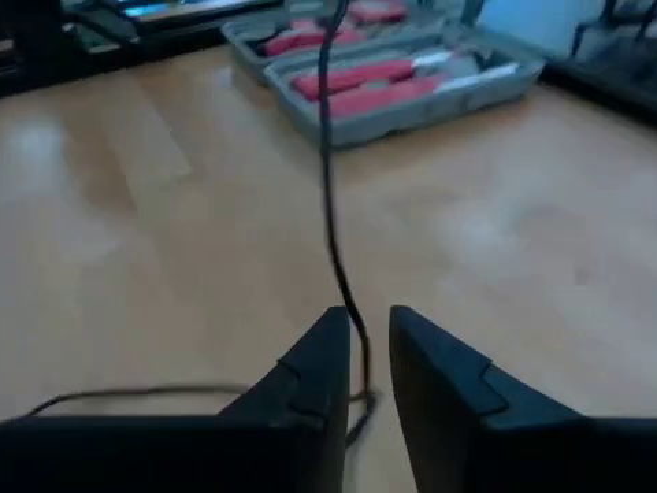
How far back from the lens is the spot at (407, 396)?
~9 centimeters
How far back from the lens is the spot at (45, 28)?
~41 centimeters
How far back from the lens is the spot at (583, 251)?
~24 centimeters
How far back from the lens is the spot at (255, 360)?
~20 centimeters
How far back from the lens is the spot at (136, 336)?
~21 centimeters
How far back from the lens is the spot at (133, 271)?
~24 centimeters
